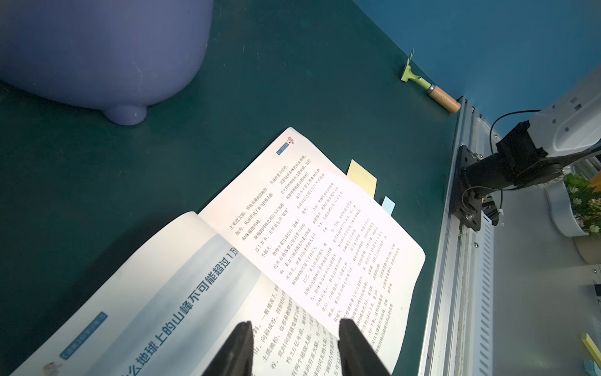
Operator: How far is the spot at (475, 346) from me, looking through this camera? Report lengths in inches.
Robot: The depth is 11.4 in.
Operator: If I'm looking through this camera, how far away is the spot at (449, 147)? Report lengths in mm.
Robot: It's 440 mm away.
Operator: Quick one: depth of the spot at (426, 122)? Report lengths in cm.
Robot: It's 43.4 cm away.
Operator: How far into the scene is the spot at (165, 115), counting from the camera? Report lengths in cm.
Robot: About 21.6 cm.
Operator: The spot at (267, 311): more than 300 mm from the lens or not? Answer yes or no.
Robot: no
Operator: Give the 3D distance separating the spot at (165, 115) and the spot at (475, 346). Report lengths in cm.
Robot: It's about 47.6 cm.
